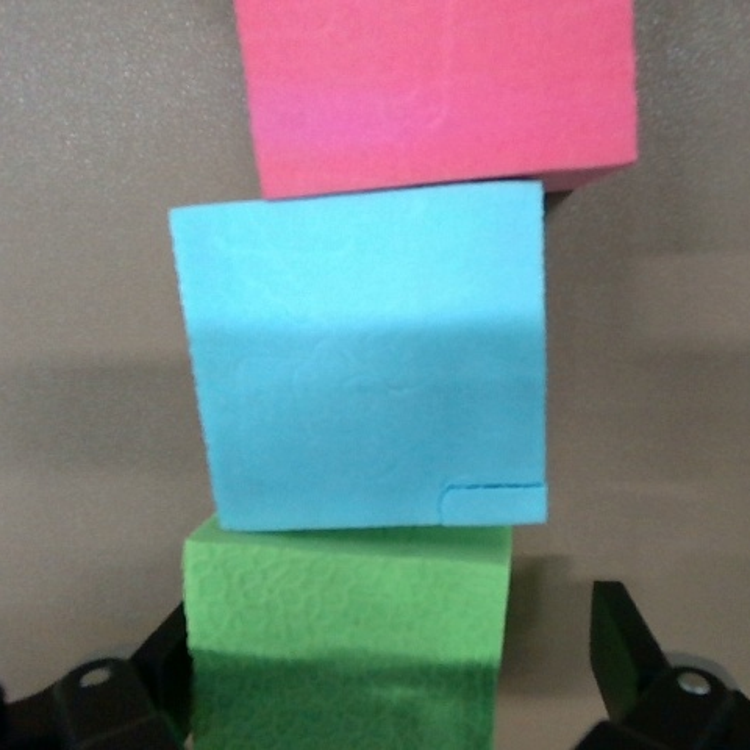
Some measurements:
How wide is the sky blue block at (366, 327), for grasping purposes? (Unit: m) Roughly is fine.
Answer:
~0.06 metres
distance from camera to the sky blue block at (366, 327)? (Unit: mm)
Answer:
~99 millimetres
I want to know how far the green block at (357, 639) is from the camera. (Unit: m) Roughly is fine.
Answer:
~0.11 metres
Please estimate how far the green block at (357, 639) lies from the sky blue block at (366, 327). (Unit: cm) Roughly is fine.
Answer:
~6 centimetres
